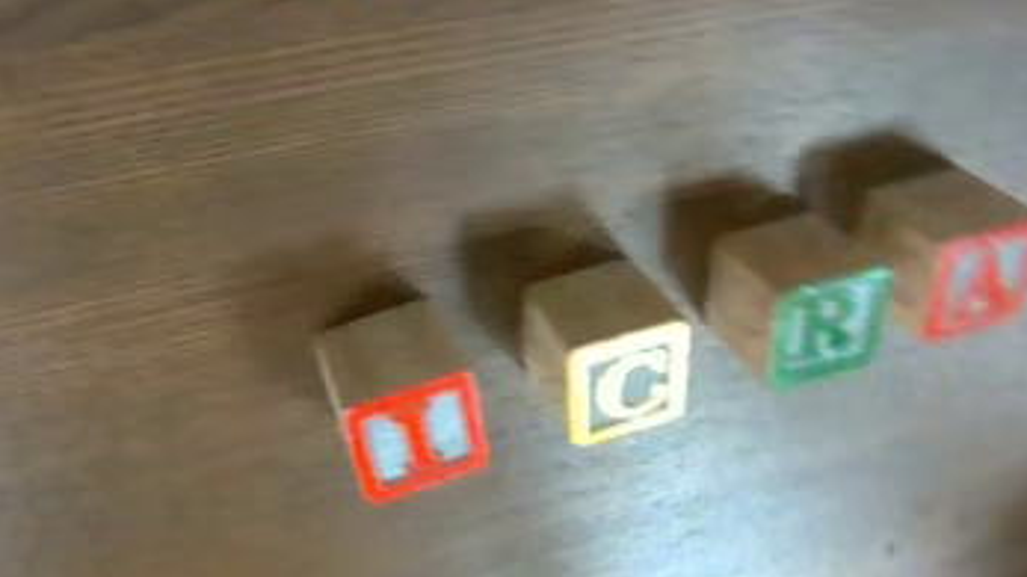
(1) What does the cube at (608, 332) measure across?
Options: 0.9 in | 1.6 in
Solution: 1.6 in
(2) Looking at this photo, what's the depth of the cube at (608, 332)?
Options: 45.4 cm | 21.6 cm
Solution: 21.6 cm
